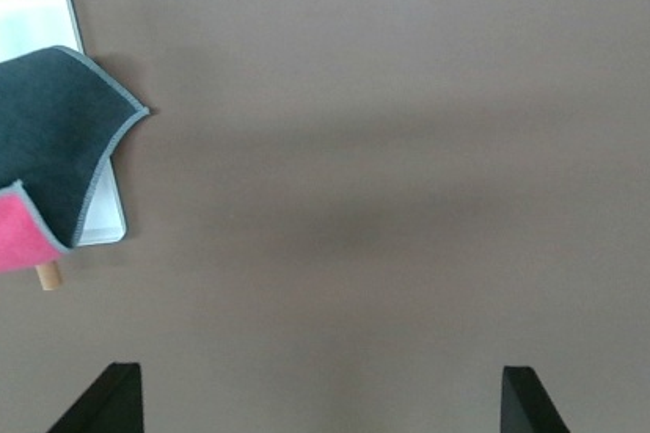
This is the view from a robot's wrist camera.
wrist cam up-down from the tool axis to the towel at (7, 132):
up 1.9 inches
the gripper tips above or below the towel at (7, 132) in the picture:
below
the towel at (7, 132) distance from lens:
17.3 inches
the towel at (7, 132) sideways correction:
left 9.8 inches
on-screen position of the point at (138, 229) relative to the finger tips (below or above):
above
